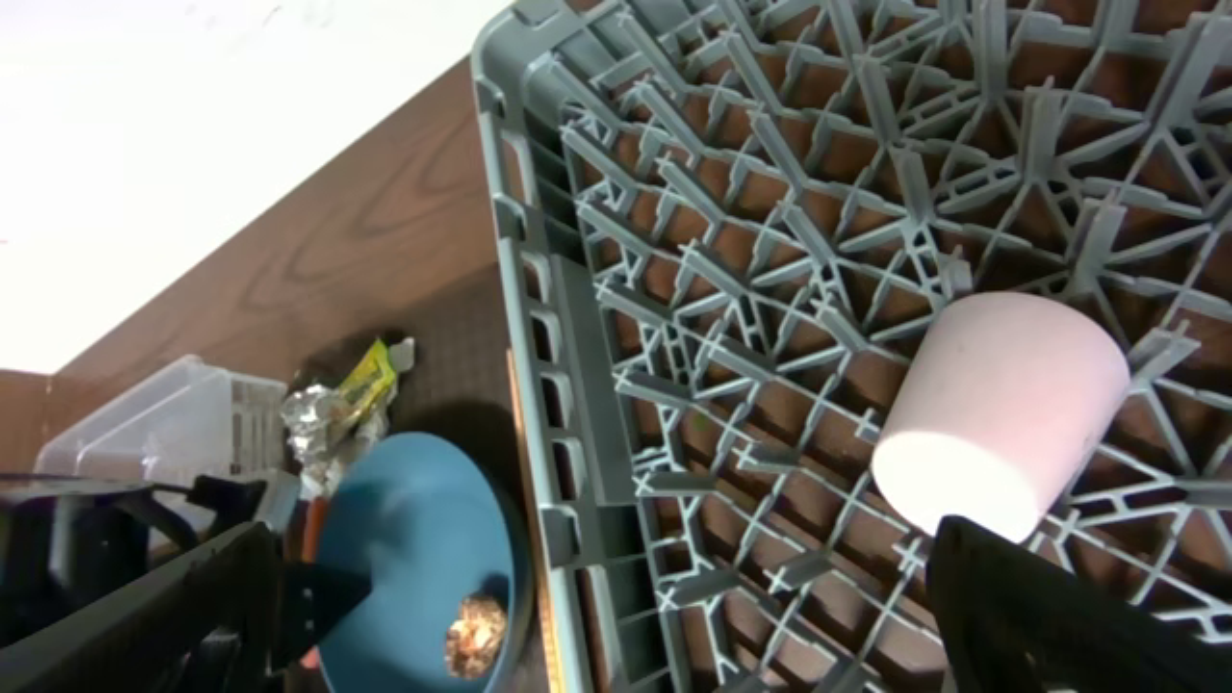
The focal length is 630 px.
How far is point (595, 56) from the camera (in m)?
0.457
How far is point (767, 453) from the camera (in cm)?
32.4
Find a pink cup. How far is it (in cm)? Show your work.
Position in the image: (1015, 384)
Endpoints: (929, 533), (1060, 304)
Span in pixels = √((1060 − 929)² + (533 − 304)²) = 264 px
Real span ≈ 10.3 cm
Distance from the camera = focal length × real span / span in pixels = 630 × 10.3 / 264 = 24.6 cm
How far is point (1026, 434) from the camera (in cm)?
21.6
